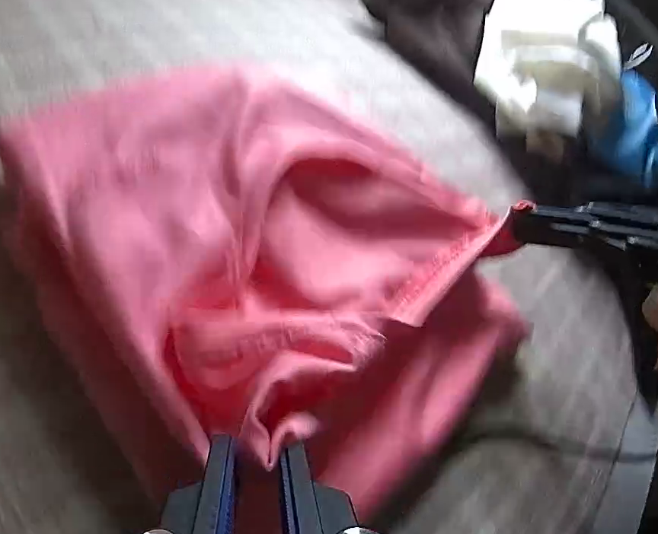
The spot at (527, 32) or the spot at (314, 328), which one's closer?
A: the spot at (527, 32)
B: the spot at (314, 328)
B
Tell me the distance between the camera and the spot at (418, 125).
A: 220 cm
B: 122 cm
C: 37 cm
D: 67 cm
C
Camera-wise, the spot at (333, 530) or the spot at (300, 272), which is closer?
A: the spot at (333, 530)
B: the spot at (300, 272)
A
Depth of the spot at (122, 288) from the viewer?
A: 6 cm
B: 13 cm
B
